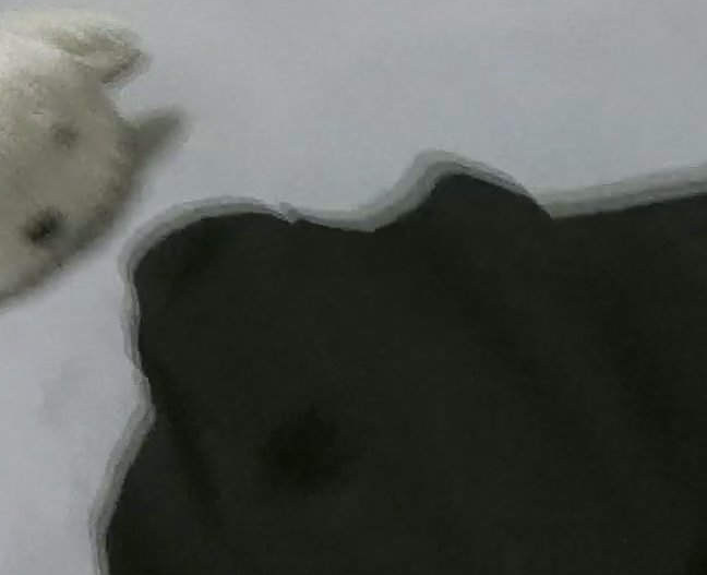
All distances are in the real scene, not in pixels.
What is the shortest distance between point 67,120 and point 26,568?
9.18 inches

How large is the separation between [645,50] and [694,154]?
0.089m

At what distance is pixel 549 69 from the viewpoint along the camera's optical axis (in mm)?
346

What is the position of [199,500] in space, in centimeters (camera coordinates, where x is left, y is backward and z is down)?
(4.3, -21.3, 5.6)

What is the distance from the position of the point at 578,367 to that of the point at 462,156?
137 mm

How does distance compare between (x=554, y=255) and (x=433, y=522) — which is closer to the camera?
(x=433, y=522)

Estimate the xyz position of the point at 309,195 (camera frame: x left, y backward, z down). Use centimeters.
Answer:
(1.8, -33.1, -3.8)

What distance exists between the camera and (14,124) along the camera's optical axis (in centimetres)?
36.0

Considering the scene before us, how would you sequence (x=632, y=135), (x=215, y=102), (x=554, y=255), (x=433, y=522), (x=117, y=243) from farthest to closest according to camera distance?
(x=215, y=102) > (x=117, y=243) > (x=632, y=135) > (x=554, y=255) > (x=433, y=522)

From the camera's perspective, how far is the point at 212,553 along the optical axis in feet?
0.652

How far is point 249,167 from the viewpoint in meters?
0.372

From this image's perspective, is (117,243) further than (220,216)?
Yes

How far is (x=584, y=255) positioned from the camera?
22.5cm

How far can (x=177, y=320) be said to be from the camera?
0.267 m

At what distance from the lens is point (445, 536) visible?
0.181 m

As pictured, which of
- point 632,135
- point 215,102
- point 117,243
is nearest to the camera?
point 632,135

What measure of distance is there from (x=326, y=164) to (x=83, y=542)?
0.186 meters

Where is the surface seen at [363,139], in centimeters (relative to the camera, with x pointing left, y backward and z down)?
(-0.3, -35.2, -6.5)

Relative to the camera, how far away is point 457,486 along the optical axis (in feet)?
0.618

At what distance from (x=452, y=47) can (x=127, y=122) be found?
205 millimetres

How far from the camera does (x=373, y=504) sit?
0.636 feet

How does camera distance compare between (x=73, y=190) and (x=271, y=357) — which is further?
(x=73, y=190)

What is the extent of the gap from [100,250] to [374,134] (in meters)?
0.136
